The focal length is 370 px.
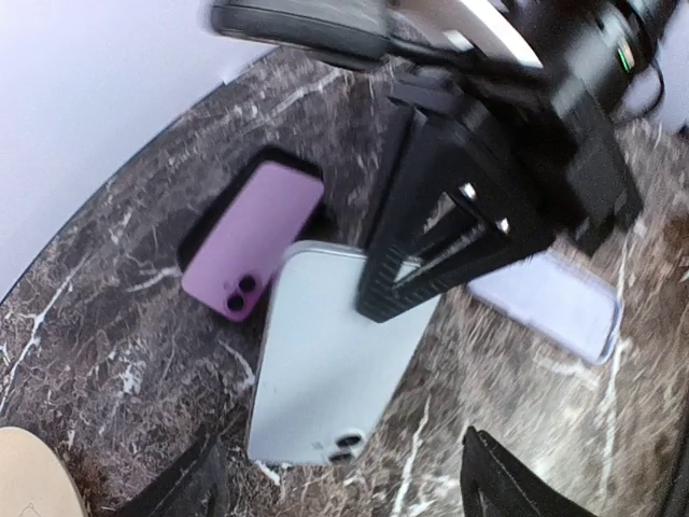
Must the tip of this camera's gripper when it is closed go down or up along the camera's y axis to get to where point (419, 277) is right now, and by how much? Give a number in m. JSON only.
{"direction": "up", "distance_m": 0.047}

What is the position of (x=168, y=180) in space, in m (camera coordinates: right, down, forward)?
(-0.202, -0.096, 0.410)

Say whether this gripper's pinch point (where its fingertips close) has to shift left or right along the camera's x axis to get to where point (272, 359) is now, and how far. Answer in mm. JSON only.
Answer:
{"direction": "left", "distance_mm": 31}

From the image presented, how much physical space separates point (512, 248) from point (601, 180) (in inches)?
1.74

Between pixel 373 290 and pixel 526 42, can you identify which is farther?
pixel 373 290

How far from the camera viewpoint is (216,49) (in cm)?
50.0

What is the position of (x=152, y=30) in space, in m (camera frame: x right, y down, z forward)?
(-0.249, -0.310, 0.392)

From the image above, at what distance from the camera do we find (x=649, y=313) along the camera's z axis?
0.274m

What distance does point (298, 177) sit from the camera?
0.333 meters

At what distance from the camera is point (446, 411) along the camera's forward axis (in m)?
0.258

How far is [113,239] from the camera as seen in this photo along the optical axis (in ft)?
1.217

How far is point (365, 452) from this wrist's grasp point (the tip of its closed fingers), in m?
0.180

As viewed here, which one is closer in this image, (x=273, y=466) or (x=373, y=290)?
(x=373, y=290)

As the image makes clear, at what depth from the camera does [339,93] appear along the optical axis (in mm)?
470

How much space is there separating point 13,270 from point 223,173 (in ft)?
1.069

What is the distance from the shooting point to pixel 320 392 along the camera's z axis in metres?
0.174

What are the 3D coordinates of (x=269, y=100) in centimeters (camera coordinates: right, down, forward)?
(-9.1, -21.9, 47.4)

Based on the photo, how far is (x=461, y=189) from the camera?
109 millimetres

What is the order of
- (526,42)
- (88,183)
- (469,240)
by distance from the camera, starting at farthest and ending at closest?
(88,183) → (469,240) → (526,42)

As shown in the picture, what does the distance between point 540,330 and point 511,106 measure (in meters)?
0.254

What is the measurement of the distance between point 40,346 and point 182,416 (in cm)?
20.3

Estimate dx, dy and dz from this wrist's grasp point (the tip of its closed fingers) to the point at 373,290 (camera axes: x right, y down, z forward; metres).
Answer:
(0.012, -0.042, 0.050)

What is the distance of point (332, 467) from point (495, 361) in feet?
0.503

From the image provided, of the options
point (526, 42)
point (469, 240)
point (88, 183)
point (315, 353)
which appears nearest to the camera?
point (526, 42)

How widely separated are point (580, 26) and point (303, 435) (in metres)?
0.228

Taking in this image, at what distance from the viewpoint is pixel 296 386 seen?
0.170 meters

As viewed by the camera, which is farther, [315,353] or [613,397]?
[613,397]
